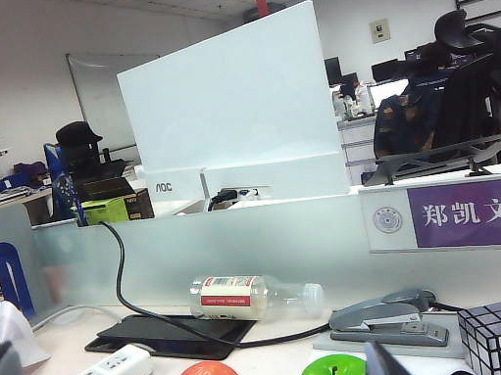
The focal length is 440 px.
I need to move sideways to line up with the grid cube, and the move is 249 mm to the right.
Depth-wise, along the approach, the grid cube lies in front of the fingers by 215 mm.
